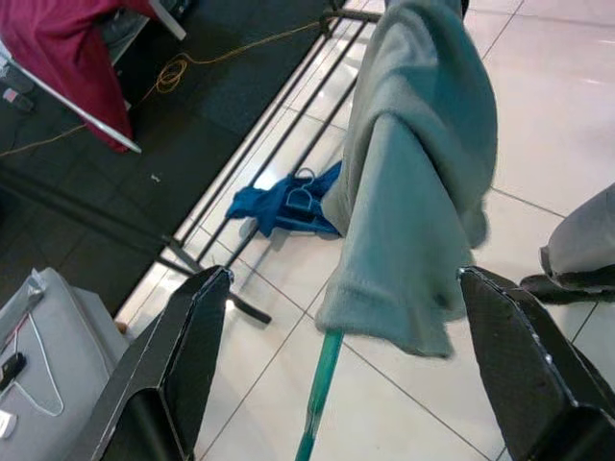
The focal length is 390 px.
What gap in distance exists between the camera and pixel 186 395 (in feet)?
0.253

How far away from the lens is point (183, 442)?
0.269ft

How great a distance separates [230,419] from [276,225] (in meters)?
0.540

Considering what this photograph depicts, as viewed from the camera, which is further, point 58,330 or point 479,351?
point 58,330

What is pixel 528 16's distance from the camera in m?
1.195

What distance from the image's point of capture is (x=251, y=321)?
3.630ft

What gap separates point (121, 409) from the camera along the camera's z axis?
6.3cm

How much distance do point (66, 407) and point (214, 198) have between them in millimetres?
724

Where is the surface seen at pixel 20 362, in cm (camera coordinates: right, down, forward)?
(-70.6, 33.0, 93.7)

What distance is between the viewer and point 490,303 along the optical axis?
9.4cm

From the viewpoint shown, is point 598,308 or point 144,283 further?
point 144,283

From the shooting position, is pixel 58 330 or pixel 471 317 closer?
pixel 471 317

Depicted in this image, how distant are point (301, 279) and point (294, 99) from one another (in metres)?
0.676

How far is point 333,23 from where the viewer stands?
1484 mm

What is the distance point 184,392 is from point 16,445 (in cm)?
107.5

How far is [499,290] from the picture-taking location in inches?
3.54

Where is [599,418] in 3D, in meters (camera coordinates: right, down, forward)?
(0.048, 0.032, 0.066)
